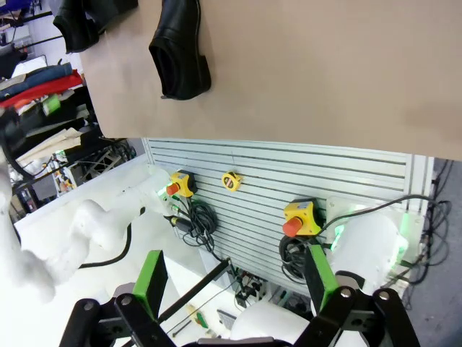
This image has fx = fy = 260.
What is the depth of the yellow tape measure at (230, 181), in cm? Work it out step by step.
Real span ≈ 6.0 cm
Opposite edges: (227, 189), (235, 172)
Apparent span = √((235 − 227)² + (189 − 172)²) = 19 px
Distance from the camera = focal length × real span ÷ apparent span = 260 × 6.0 ÷ 19 = 82.1 cm
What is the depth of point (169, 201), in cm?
102.8
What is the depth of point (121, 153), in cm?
313.3
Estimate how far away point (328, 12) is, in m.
0.299
